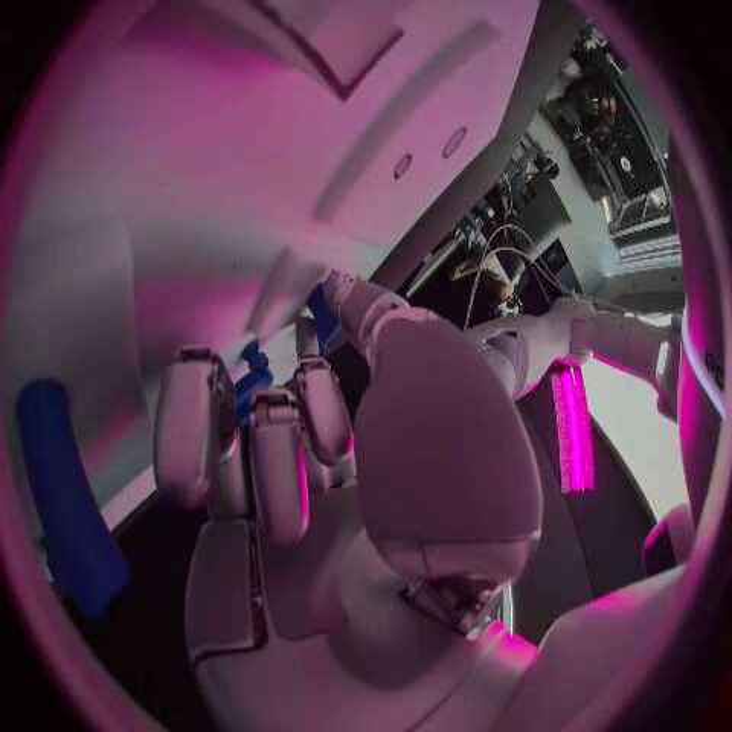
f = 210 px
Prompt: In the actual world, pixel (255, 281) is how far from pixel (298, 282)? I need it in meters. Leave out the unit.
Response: 0.032

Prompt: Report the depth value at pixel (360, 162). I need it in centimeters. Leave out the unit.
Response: 7.0

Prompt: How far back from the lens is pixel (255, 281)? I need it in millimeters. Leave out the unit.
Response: 84

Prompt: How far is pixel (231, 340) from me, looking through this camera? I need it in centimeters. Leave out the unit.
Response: 10.1

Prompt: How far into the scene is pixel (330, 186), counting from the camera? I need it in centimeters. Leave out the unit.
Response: 7.3

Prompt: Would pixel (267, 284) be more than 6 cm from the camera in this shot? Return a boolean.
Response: True

